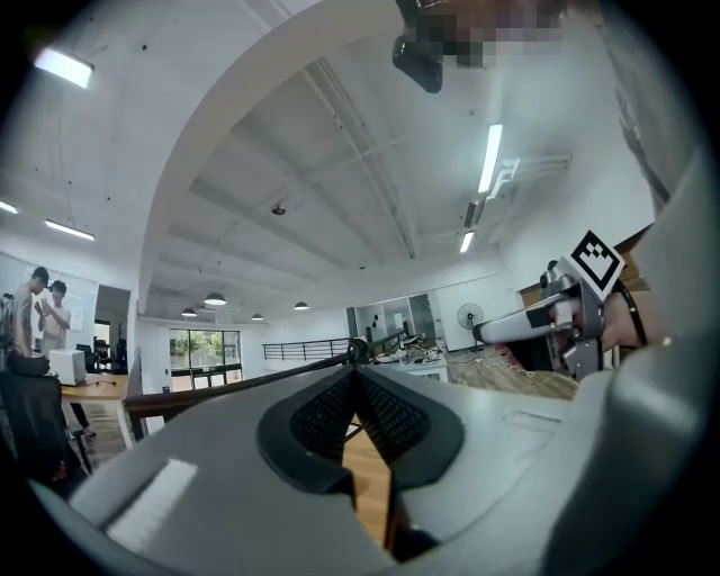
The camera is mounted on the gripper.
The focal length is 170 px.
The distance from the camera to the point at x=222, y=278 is 15.2 ft.
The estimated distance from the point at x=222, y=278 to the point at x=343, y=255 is 13.4 ft.
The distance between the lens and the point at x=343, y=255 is 17.9 ft.
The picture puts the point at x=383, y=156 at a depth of 7.1 ft.
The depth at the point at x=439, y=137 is 6.0 ft.
